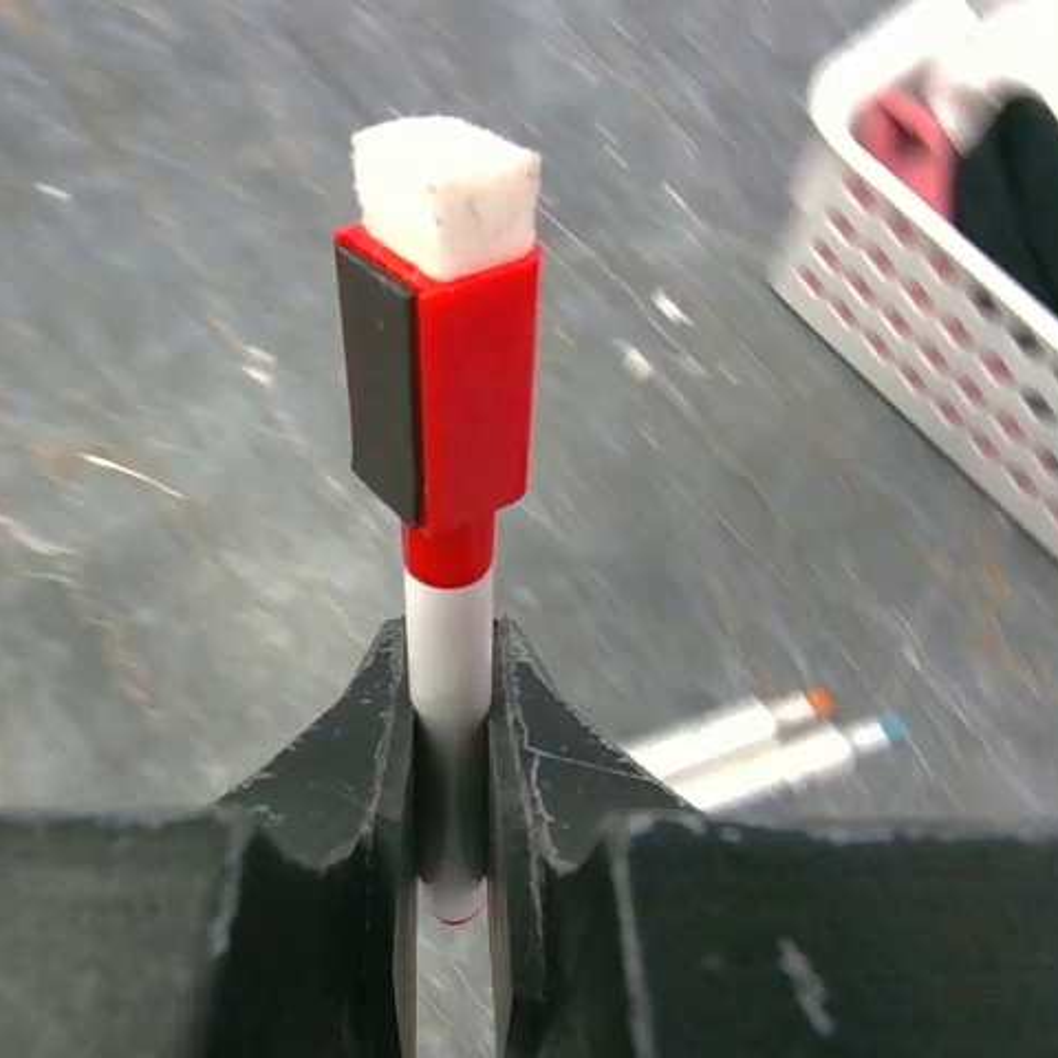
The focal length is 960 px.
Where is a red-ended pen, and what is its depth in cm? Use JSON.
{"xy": [435, 258], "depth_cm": 6.9}
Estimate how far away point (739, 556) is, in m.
0.303
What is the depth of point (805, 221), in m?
0.289
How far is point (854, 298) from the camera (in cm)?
29.3
